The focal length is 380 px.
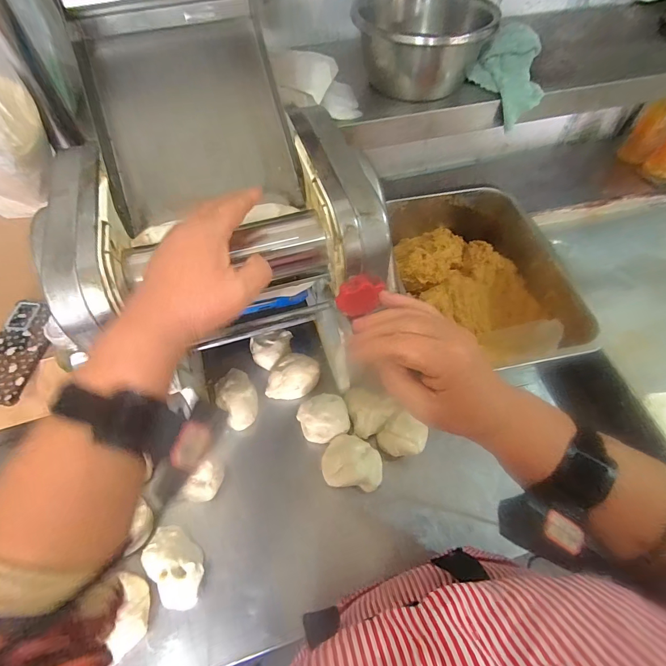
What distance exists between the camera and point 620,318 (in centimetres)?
65.1

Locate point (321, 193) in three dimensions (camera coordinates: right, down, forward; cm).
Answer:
(-1.0, -12.4, 34.2)

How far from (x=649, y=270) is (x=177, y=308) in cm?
81.7

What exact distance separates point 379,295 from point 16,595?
0.953 ft

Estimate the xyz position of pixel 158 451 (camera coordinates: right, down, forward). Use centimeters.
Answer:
(-11.4, 7.7, 24.9)

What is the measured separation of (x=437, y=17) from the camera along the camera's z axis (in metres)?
0.547

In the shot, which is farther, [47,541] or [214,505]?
[214,505]

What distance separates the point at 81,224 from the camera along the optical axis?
1.054 ft

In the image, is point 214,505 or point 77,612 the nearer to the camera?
point 77,612

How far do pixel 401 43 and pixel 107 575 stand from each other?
0.625 metres

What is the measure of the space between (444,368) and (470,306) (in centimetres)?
40.5

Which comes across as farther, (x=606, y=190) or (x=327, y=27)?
(x=606, y=190)

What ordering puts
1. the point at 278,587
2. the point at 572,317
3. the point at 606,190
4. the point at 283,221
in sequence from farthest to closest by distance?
the point at 606,190
the point at 572,317
the point at 278,587
the point at 283,221

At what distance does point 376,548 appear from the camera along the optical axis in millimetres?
528

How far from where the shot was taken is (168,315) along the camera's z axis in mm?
241

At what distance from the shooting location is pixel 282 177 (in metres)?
0.412

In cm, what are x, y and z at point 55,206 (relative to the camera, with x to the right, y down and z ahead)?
(-24.3, -11.1, 33.5)

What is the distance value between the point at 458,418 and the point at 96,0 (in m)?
0.513

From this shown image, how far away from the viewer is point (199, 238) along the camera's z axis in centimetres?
25.9

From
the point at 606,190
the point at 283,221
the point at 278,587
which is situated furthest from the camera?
the point at 606,190

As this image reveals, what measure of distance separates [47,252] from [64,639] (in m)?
0.258

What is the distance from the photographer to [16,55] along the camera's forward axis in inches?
14.56

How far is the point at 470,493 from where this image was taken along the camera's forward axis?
20.68 inches
